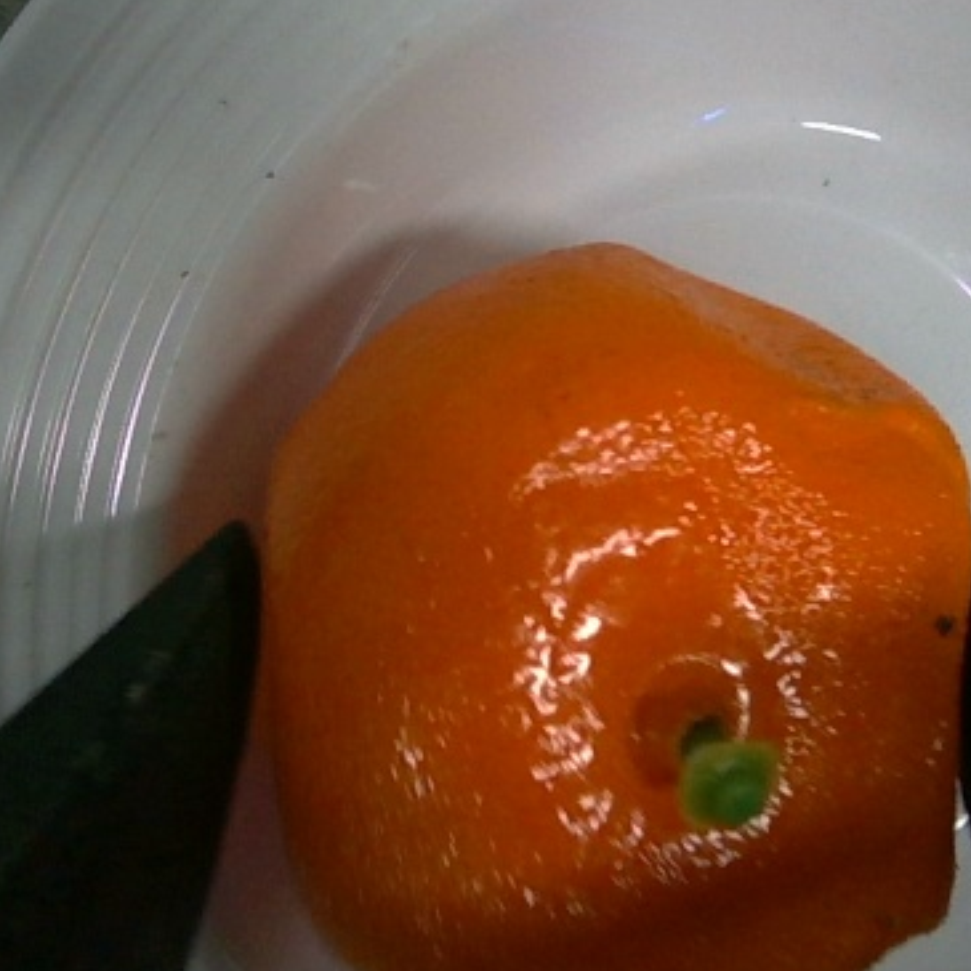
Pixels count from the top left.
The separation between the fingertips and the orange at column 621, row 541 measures 0.022 m.
